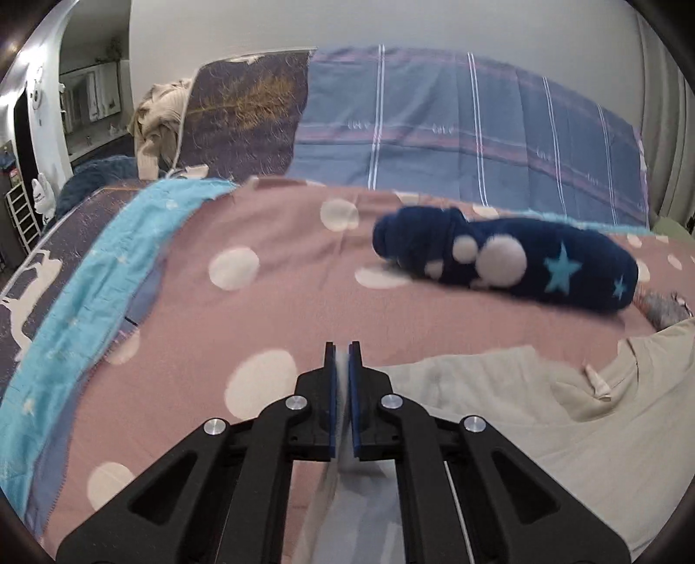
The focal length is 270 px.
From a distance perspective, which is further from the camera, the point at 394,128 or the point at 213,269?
the point at 394,128

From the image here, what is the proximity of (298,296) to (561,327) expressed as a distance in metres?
0.298

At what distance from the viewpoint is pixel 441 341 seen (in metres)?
0.221

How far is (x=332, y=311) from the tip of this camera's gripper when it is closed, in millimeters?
135

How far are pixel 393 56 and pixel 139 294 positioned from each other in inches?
37.40

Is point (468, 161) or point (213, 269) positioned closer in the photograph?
point (213, 269)

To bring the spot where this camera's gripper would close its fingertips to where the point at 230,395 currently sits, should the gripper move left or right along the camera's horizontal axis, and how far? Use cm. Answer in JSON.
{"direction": "left", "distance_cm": 9.6}

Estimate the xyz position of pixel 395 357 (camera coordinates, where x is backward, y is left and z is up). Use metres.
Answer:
(-0.213, -0.042, -0.063)

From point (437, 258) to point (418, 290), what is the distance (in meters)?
0.047

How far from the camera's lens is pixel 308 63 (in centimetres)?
67.8

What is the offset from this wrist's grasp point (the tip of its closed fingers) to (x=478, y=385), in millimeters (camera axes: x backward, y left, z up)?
(-23, -91, -35)

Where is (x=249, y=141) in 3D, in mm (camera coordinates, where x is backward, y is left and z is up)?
(-730, 305, 451)

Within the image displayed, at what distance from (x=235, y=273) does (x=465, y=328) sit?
0.282 metres

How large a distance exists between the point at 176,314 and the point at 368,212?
1.139 ft

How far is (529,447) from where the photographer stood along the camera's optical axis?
0.119 meters

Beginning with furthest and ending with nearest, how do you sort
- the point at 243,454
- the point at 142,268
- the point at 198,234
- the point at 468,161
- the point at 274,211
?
the point at 468,161
the point at 274,211
the point at 198,234
the point at 142,268
the point at 243,454

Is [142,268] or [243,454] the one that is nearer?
[243,454]

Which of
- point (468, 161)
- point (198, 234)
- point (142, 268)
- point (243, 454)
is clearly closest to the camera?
point (243, 454)

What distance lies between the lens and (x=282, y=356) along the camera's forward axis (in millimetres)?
224

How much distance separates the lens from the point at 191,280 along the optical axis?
1.028 feet

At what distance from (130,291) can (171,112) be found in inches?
32.59

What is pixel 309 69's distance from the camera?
2.238 feet

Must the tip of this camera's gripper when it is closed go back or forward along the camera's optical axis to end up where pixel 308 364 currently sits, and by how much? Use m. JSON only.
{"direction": "forward", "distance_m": 0.082}

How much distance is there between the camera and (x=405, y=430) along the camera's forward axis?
0.065m

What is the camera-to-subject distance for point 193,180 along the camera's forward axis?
1.488 ft

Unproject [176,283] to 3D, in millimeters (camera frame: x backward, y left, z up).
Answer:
(-303, 221, -1)

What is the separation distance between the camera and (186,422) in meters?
0.175
